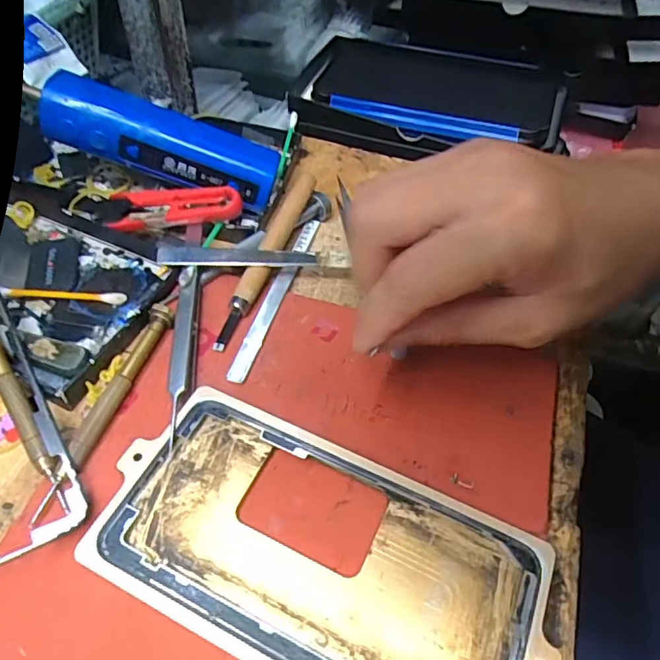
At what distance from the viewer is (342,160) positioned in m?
0.375

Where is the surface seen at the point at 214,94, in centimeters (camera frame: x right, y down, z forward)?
(-11.8, -24.0, 54.1)

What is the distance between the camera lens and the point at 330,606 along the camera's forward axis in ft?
0.637

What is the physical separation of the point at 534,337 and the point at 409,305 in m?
0.057

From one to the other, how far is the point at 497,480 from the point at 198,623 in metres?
0.132

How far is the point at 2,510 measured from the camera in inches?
8.55

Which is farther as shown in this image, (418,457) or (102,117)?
(102,117)

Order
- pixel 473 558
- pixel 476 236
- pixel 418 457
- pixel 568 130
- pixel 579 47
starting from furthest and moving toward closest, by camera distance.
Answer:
pixel 568 130
pixel 579 47
pixel 418 457
pixel 473 558
pixel 476 236

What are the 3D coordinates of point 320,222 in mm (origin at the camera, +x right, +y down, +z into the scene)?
(-6, -68, 332)

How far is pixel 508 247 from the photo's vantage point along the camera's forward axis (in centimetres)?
17.7

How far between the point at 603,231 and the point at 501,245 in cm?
4.1

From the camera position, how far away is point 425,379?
26.0 centimetres

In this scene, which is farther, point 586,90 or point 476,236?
point 586,90

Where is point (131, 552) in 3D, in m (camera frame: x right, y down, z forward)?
(-0.074, 0.083, 0.198)

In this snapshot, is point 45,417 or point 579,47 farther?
point 579,47

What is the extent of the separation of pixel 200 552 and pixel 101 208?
21.3cm

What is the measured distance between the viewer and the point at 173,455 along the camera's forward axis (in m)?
0.226

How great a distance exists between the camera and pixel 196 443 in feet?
0.755

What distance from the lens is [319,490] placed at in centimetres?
22.4

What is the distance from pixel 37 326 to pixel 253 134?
19.5 cm

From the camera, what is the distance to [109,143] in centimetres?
29.2

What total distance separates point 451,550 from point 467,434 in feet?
0.175

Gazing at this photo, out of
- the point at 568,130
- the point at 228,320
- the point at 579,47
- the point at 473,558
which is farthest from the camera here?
the point at 568,130
